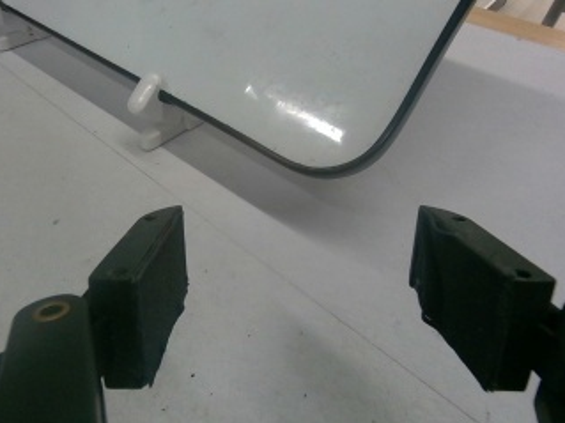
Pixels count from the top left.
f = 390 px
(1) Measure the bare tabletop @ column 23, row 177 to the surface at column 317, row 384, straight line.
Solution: About 17.3 cm.
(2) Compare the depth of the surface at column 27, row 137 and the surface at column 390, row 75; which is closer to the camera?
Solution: The surface at column 390, row 75.
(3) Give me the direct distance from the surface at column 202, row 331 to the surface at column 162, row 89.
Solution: About 12.1 cm.
